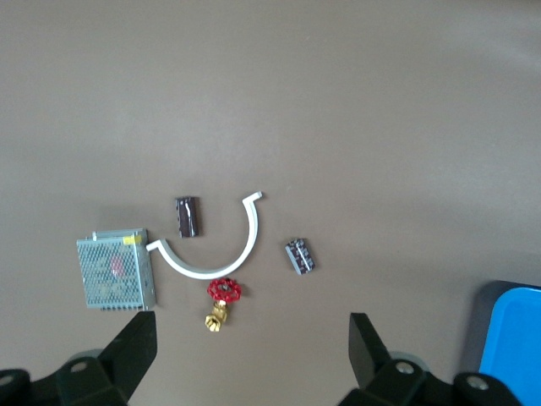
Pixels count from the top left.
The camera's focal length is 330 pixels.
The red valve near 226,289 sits 19.4 in from the camera.
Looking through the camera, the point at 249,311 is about 20.6 in away.
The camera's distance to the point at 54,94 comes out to 20.7 in.
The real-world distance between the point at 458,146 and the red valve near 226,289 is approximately 15.4 in.
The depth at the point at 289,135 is 19.0 in.
